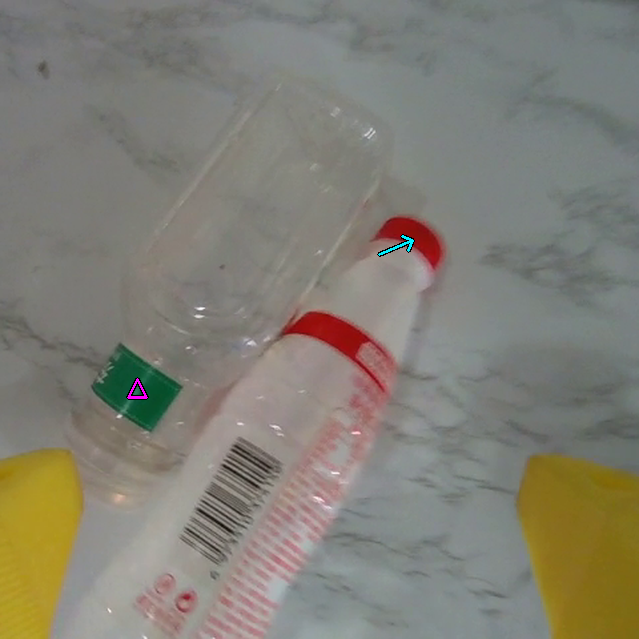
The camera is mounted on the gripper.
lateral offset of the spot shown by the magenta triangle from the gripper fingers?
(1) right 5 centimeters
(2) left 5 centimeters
(2) left 5 centimeters
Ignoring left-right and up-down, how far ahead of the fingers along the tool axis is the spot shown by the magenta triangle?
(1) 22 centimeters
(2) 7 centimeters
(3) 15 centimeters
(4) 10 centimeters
(2) 7 centimeters
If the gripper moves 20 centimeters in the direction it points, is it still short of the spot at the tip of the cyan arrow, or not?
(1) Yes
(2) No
(2) No
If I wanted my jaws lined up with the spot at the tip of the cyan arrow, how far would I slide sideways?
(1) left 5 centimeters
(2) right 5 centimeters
(2) right 5 centimeters
